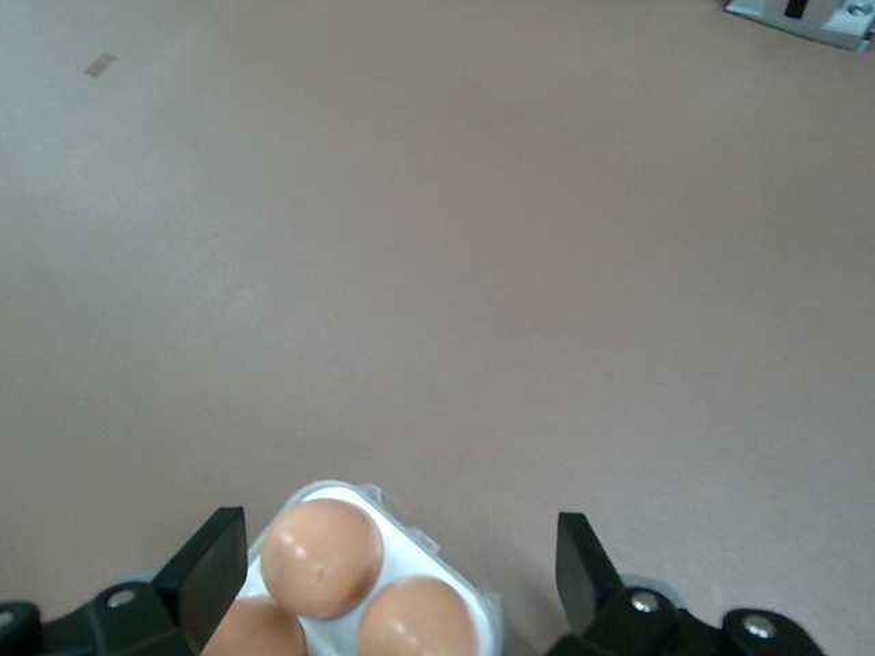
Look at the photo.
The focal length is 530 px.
Prompt: What's the straight-line gap from fingertip to the brown egg at (323, 547)? No need to be exact.
Response: 2in

